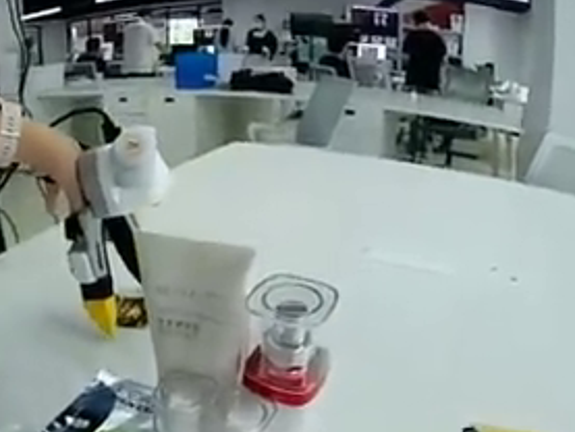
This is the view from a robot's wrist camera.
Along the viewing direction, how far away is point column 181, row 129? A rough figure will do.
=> 107 in.
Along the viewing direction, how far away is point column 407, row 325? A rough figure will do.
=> 18 in.
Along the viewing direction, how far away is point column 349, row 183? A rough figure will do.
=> 37 in.
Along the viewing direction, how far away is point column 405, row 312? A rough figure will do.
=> 19 in.
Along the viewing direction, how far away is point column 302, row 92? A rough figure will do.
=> 102 in.
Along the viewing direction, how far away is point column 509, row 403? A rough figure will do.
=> 14 in.
